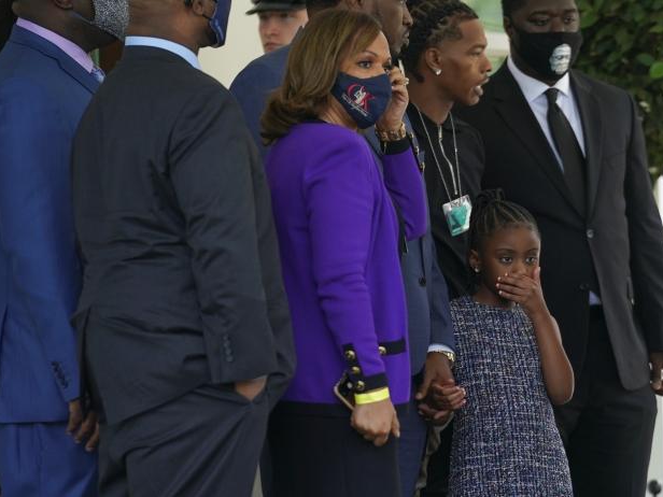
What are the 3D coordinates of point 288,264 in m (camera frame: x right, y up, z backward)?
(-0.11, -0.04, -5.12)

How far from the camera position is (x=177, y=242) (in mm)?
4488

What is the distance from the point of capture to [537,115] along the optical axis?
771 centimetres

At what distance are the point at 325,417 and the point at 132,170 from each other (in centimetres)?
91

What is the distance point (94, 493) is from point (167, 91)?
1.31 metres

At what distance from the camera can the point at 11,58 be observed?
215 inches

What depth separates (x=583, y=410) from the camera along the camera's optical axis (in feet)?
24.1

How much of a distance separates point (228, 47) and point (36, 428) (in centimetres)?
410

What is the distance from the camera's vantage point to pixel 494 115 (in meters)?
7.71

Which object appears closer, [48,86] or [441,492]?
[48,86]

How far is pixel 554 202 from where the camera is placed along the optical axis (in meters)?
7.35

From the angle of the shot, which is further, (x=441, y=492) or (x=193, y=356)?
(x=441, y=492)

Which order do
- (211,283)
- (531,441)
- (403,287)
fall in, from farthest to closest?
(531,441), (403,287), (211,283)

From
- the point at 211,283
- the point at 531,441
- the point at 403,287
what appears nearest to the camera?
the point at 211,283

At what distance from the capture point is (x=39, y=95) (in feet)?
17.1

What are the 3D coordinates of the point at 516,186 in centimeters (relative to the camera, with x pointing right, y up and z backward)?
(71, 24, -745)

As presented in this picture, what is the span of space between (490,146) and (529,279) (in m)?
1.29

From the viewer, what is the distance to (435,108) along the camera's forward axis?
7173 mm

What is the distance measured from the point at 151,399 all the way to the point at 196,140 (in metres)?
0.60

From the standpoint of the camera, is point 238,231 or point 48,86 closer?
point 238,231

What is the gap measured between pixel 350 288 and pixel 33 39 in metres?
1.36

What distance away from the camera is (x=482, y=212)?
6.80m

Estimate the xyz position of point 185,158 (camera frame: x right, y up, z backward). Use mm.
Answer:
(-333, 205, -4406)
